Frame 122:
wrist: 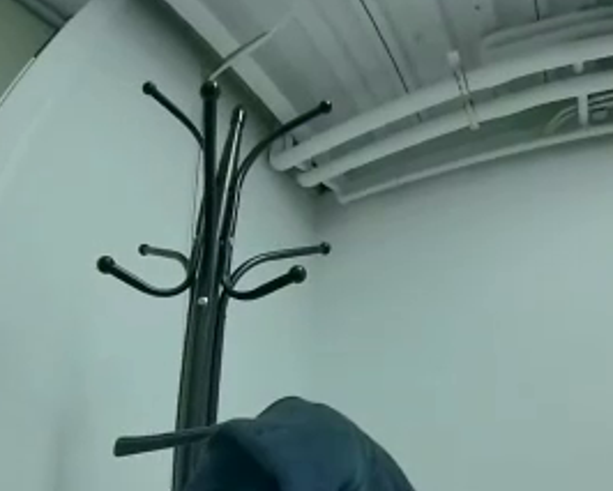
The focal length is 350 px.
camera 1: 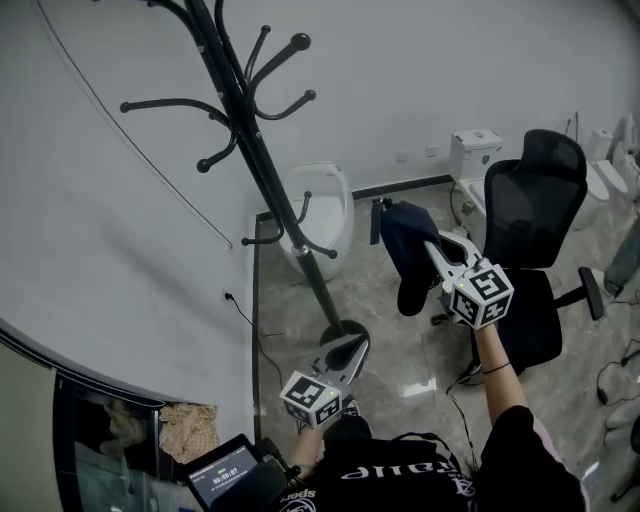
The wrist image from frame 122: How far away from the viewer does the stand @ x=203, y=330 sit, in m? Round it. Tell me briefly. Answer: The stand @ x=203, y=330 sits about 0.4 metres away.
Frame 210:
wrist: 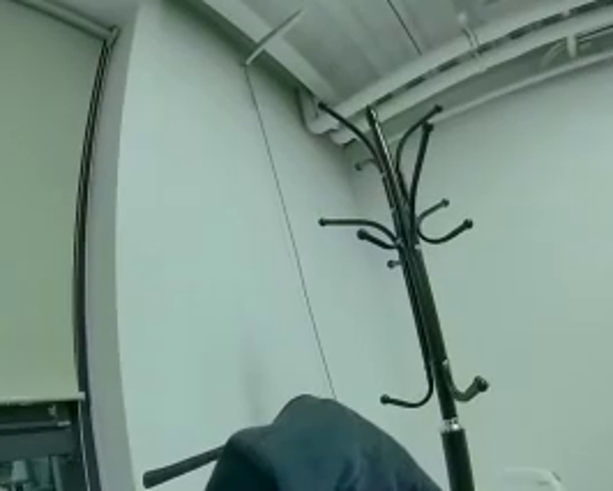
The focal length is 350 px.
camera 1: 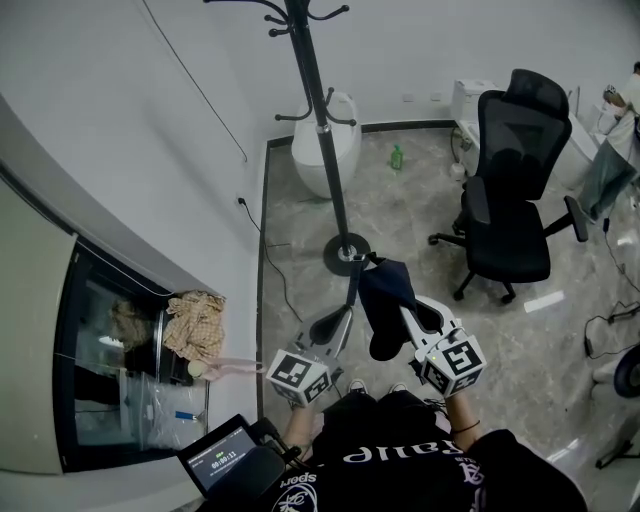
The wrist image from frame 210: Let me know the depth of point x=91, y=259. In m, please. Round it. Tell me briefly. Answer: It's roughly 0.9 metres from the lens.
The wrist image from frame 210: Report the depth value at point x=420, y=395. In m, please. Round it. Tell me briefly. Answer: Approximately 1.6 metres.
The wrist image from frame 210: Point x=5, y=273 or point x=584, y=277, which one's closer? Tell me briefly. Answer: Point x=5, y=273 is closer.
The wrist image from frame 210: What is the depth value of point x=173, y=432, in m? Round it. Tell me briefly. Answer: Estimated at 0.7 metres.
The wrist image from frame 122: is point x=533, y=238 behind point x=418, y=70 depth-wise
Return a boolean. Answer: false
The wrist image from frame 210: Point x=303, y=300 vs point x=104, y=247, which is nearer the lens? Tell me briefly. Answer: Point x=104, y=247 is the nearer one.
